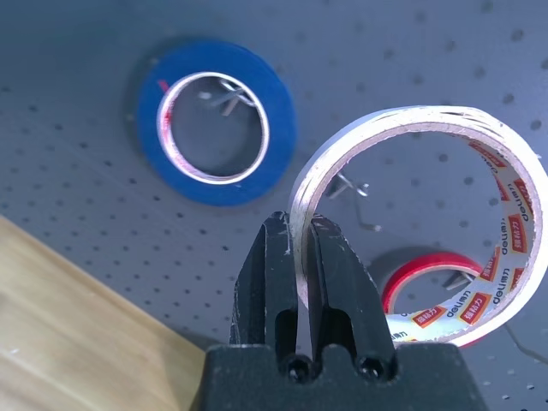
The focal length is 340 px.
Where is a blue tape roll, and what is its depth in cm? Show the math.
Position in the image: (223, 57)
Edge pixels: (150, 73), (283, 172)
Size in the image = √((283 - 150)² + (172 - 73)²) = 166 px
Real size ≈ 11.6 cm
Distance = focal length × real size / size in the image = 340 × 11.6 / 166 = 23.8 cm
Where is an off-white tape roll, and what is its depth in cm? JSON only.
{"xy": [509, 282], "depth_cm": 12.7}
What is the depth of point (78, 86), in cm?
26.5
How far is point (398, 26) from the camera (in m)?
0.20
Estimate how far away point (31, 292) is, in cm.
31.1
